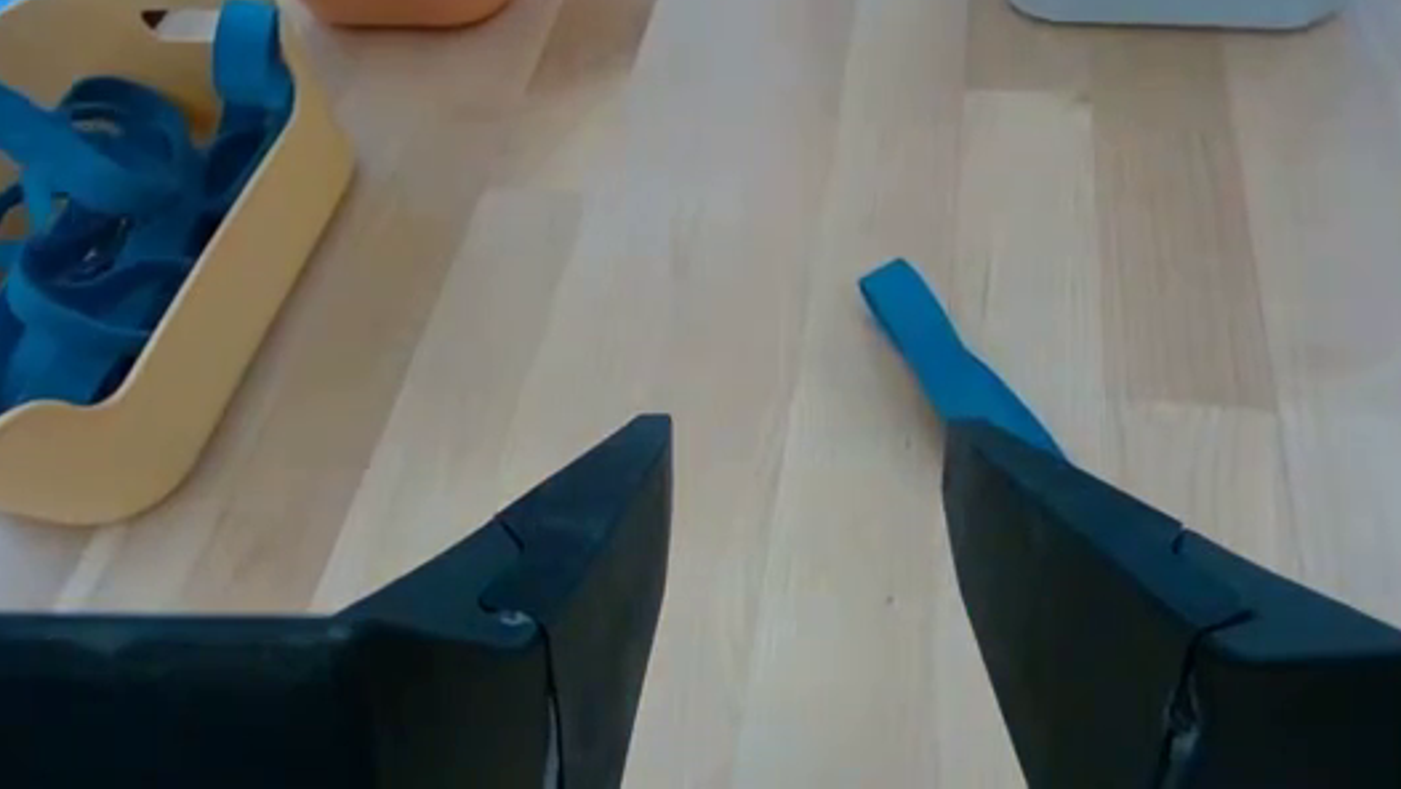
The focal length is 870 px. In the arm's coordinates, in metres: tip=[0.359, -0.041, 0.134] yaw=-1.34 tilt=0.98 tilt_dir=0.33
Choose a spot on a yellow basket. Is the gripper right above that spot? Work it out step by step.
Yellow basket: at (62, 465)
Where the gripper would land: (847, 709)
Offset right in the picture ~ -0.222 m
Offset up in the picture ~ 0.065 m
Picture right, in the arm's axes = (cos(yaw), sin(yaw)) = (cos(-1.34), sin(-1.34)) = (0.229, -0.973)
Picture up, in the arm's axes = (-sin(yaw), cos(yaw)) = (0.973, 0.229)
Move = offset right * picture right + offset up * picture up = -0.222 * (0.229, -0.973) + 0.065 * (0.973, 0.229) = (0.012, 0.231) m
Target = tip + move = (0.359, -0.041) + (0.012, 0.231) = (0.371, 0.190) m
Distance to move = sqrt(0.012**2 + 0.231**2) = 0.231 m
Lined up (within 0.02 m)? 0.231 >= 0.02, so no
